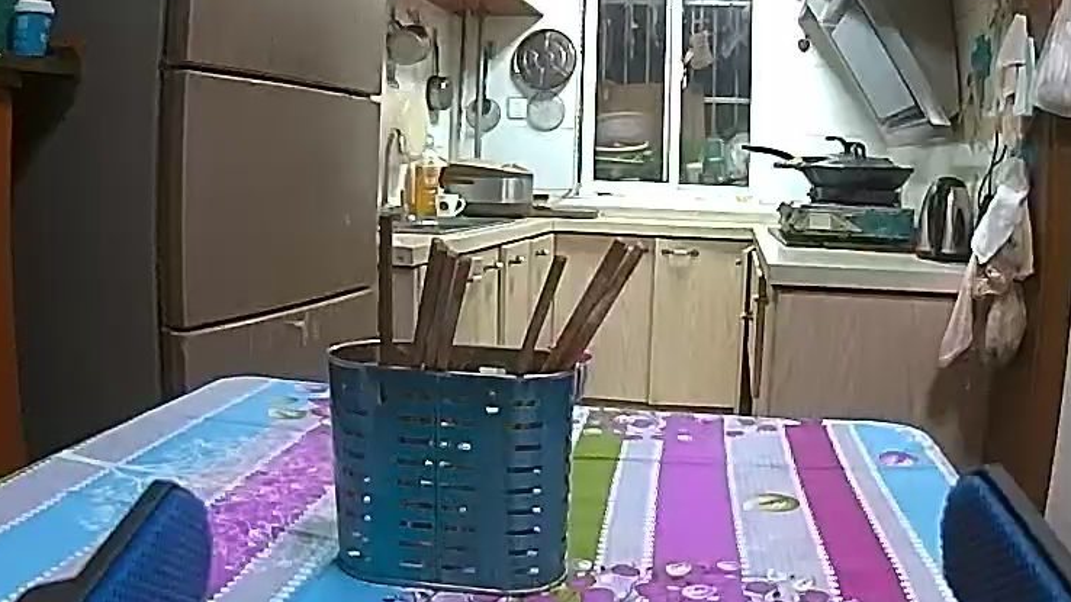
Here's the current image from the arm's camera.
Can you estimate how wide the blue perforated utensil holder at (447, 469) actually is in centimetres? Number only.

14.3

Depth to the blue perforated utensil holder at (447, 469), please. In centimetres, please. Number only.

50.7

